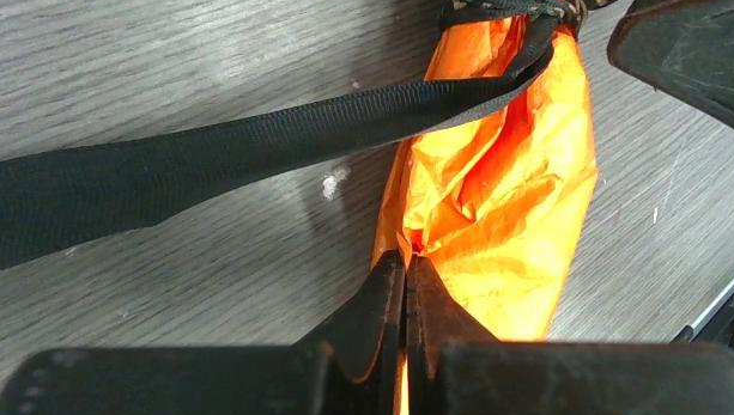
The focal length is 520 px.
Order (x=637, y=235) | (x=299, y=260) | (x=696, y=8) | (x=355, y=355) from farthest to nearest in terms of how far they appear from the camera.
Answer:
(x=637, y=235) > (x=299, y=260) > (x=696, y=8) > (x=355, y=355)

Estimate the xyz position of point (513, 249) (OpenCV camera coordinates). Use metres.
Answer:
(0.039, 0.011, 0.134)

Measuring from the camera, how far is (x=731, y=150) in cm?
27.8

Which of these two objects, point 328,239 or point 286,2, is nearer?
point 286,2

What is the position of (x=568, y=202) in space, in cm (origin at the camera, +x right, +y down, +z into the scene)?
(5.6, -0.1, 13.9)

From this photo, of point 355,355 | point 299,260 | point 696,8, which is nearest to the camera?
point 355,355

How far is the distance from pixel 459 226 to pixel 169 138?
7.1cm

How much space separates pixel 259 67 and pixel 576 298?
173 millimetres

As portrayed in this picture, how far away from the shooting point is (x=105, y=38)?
0.108 m

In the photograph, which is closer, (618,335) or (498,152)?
(498,152)

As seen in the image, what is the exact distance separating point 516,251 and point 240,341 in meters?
0.077

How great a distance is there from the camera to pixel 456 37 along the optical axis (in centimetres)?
12.6

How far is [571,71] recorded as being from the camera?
131 mm

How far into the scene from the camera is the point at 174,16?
4.48 inches

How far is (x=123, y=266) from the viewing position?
121 mm

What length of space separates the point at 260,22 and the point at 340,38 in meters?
0.022

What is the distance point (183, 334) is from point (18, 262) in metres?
0.040

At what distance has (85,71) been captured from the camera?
0.108 metres

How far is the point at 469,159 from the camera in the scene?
0.414ft

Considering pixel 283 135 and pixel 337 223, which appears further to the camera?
pixel 337 223

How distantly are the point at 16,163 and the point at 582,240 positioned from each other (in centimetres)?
19.8

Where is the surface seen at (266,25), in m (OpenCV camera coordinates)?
(-0.024, -0.043, 0.124)

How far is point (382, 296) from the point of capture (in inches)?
4.23
